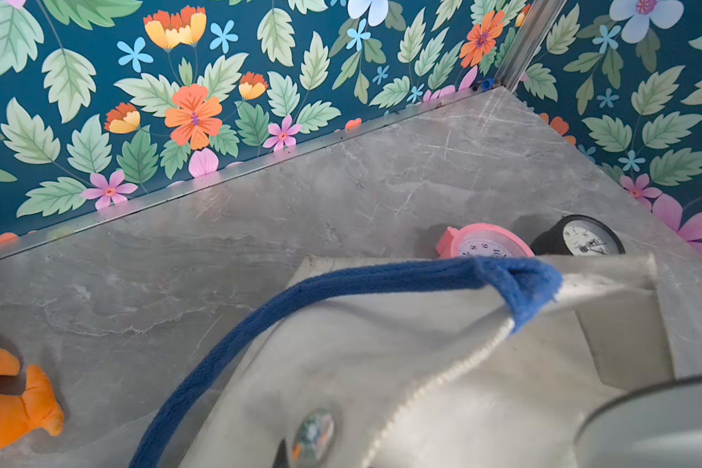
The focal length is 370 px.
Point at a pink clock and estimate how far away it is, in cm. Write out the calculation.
Position in the image: (485, 239)
Edges: (439, 241), (521, 239)
Size in the image = √((521 − 439)² + (241 − 239)²) = 82 px
True size ≈ 10.0 cm
Distance = focal length × true size ÷ size in the image = 370 × 10.0 ÷ 82 = 45.1 cm
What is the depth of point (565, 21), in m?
0.625
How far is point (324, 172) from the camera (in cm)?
52.8
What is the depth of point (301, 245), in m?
0.458
